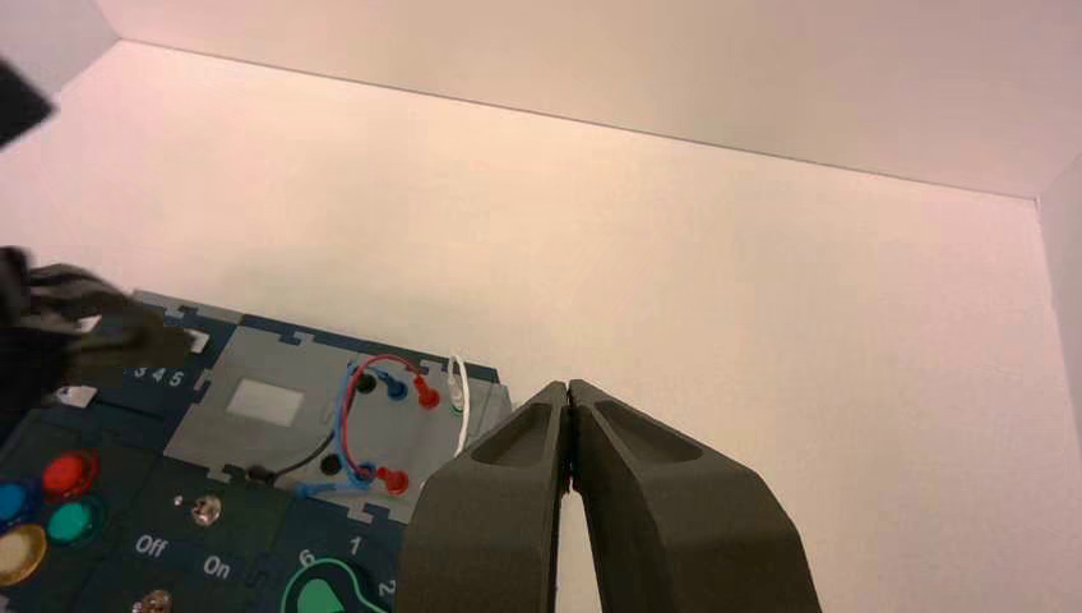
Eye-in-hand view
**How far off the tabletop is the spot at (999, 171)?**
2.6 cm

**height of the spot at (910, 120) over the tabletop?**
6.5 cm

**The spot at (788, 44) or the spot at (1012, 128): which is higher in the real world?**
The spot at (788, 44)

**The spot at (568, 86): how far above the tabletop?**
4.2 cm

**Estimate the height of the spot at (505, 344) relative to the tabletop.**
0.0 cm

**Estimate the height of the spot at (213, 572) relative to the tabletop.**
8.7 cm

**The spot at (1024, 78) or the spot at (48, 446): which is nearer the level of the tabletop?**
The spot at (48, 446)

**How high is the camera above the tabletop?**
42.6 cm

